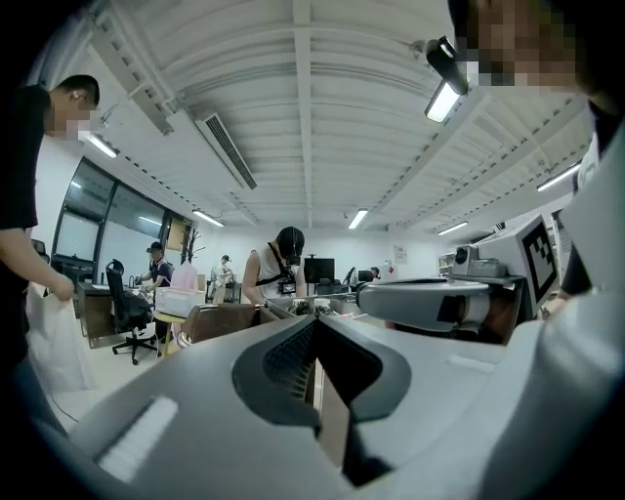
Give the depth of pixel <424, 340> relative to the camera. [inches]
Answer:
2.3 in
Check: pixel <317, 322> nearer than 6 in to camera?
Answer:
Yes
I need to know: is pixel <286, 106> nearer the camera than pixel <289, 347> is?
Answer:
No
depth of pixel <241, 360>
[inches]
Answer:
2.0 in
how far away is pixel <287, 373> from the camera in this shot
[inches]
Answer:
2.8 in
